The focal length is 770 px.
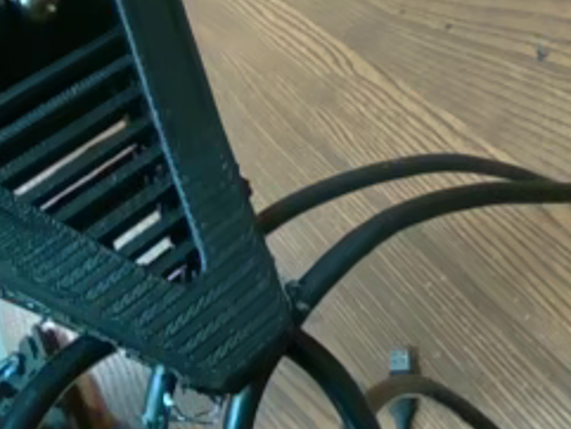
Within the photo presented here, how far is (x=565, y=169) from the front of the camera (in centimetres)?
44.3

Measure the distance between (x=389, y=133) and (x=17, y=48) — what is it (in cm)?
45.3

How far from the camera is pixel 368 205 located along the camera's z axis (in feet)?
1.765

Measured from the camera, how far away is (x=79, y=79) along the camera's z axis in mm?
120

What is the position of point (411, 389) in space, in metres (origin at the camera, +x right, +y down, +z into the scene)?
(0.076, 0.104, 0.456)

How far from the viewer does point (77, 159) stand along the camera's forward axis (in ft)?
0.377

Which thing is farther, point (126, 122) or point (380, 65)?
point (380, 65)

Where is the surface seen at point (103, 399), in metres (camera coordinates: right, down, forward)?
(-0.144, 0.148, 0.646)

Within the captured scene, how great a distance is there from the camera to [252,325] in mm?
114

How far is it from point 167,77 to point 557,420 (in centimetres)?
33.8

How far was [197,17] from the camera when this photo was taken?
2.622 ft

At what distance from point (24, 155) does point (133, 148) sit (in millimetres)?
15

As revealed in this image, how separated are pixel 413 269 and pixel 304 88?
212 mm

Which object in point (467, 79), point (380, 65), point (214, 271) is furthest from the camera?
point (380, 65)

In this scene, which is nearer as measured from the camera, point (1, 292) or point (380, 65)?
point (1, 292)

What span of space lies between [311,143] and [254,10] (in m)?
0.199

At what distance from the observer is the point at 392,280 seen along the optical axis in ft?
1.636

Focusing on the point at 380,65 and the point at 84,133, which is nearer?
the point at 84,133

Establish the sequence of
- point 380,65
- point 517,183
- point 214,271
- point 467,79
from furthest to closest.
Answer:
1. point 380,65
2. point 467,79
3. point 517,183
4. point 214,271

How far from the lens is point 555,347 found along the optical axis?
0.404 meters

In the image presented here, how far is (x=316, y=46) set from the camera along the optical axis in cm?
65.1

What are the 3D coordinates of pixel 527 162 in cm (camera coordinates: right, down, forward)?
(15.1, -3.2, 46.4)

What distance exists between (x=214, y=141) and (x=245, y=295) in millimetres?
24
